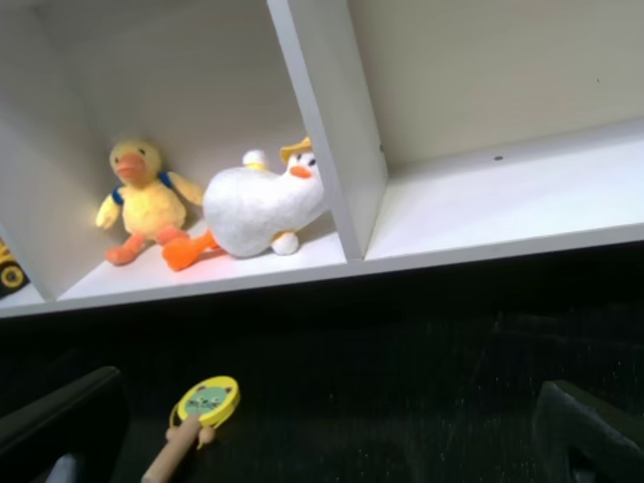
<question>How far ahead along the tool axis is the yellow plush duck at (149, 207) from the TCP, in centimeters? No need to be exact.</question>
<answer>35</answer>
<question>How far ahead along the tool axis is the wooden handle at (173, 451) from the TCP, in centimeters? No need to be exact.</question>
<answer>13</answer>
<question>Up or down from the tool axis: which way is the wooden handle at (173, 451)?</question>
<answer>down</answer>
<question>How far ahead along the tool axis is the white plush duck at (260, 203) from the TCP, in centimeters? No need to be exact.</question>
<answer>25</answer>
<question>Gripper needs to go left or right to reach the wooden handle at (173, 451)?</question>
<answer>left</answer>
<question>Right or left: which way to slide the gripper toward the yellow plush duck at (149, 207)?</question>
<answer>left</answer>
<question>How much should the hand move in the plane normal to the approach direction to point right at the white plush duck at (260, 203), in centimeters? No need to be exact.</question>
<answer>7 left, then 6 down</answer>
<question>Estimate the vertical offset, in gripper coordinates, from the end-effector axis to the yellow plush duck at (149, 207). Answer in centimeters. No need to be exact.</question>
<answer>11 down</answer>
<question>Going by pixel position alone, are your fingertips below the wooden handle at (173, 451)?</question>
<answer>no</answer>
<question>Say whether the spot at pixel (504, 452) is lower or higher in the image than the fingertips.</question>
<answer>lower</answer>
